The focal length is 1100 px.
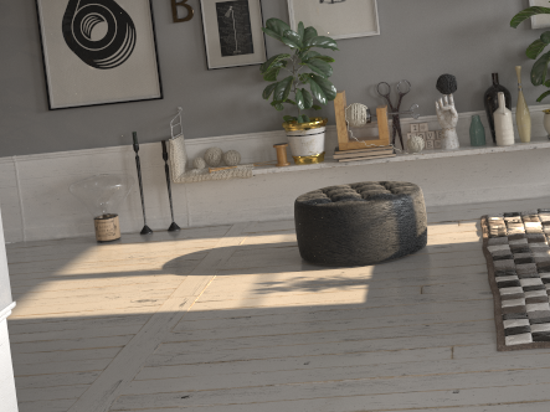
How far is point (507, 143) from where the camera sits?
686 centimetres

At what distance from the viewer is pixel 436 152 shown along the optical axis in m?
6.96

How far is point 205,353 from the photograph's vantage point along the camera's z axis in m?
4.76

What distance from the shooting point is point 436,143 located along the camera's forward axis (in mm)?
7119

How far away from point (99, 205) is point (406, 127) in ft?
6.80

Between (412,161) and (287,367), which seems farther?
(412,161)

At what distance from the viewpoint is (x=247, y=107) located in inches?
290

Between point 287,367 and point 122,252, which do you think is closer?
point 287,367

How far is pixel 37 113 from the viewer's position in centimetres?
760

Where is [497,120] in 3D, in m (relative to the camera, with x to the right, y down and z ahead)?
(1.39, -0.53, 6.86)

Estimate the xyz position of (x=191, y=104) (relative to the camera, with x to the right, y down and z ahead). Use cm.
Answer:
(-56, -68, 742)

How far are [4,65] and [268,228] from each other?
7.17ft

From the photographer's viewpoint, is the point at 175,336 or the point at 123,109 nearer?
the point at 175,336

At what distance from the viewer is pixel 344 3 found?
7.11 metres

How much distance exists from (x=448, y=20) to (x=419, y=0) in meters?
0.23

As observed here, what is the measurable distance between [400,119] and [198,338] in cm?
275

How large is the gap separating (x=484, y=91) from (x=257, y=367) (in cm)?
329

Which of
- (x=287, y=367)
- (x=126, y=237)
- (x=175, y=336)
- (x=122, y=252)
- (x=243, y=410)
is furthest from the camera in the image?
(x=126, y=237)

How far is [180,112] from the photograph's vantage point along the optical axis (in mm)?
7446

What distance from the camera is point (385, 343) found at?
459cm

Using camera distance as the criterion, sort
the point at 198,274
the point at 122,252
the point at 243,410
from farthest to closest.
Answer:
the point at 122,252, the point at 198,274, the point at 243,410

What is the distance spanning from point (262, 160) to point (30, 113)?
1650 millimetres

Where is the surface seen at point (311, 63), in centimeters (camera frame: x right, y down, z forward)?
(23, -89, 688)
